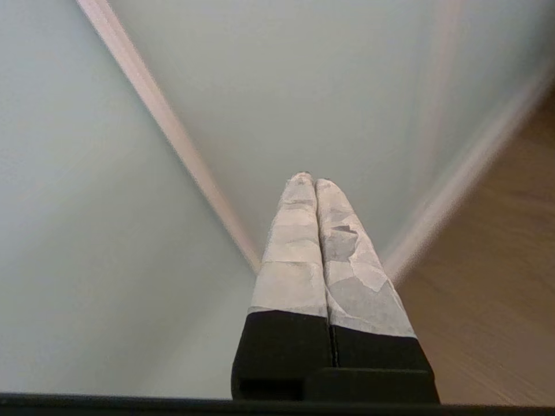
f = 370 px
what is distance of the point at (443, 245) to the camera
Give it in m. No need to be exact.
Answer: 1.14 m.
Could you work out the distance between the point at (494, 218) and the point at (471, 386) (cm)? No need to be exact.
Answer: 52 cm.
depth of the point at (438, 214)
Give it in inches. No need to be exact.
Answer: 46 in.
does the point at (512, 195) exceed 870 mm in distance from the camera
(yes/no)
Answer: Yes.
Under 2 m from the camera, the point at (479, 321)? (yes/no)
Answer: Yes.
